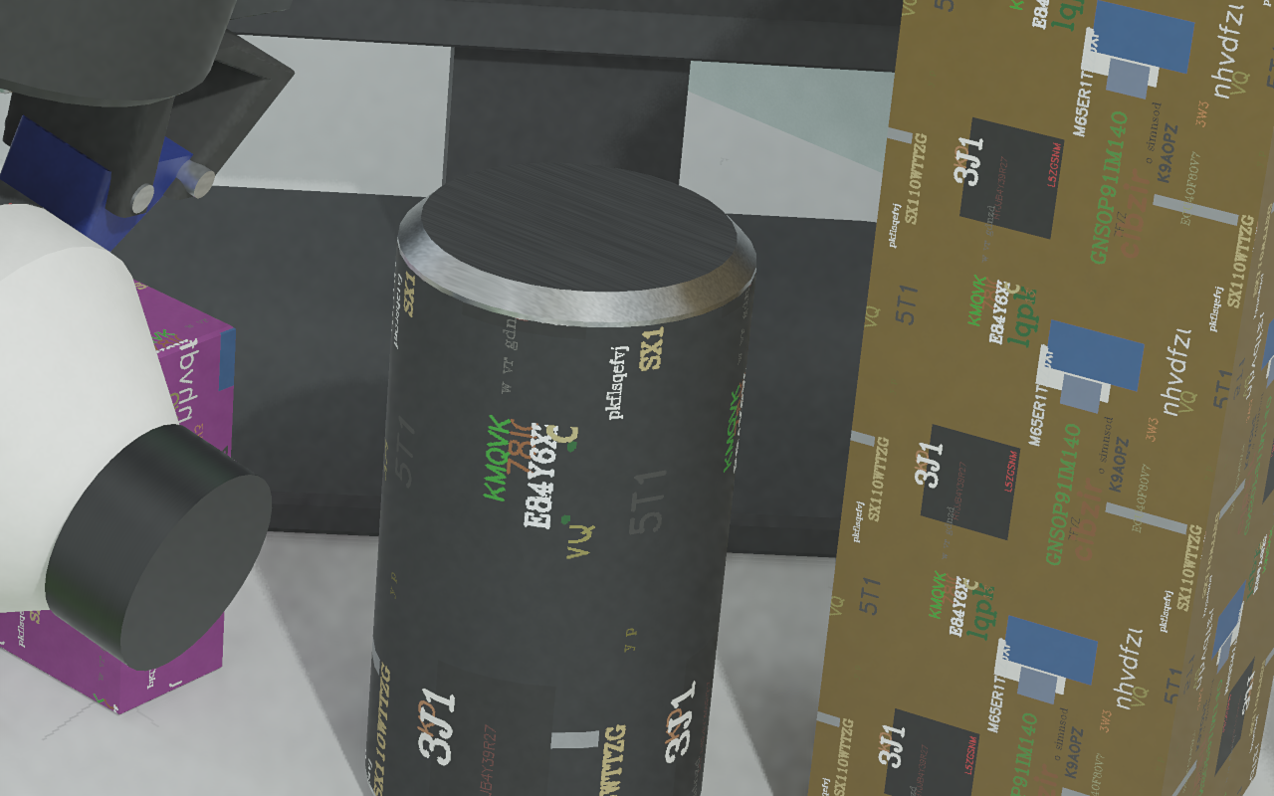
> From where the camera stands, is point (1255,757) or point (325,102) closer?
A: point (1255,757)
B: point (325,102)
A: point (1255,757)
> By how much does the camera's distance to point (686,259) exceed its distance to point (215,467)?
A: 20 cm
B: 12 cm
A: 20 cm
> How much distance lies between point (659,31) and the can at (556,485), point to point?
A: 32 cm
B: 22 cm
B: 22 cm
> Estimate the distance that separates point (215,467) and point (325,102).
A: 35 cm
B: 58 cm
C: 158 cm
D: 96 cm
B: 58 cm
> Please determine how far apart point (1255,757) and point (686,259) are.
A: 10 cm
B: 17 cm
B: 17 cm
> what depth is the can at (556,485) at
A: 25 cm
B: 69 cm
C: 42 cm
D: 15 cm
B: 69 cm
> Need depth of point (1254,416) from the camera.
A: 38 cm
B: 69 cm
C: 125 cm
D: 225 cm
B: 69 cm
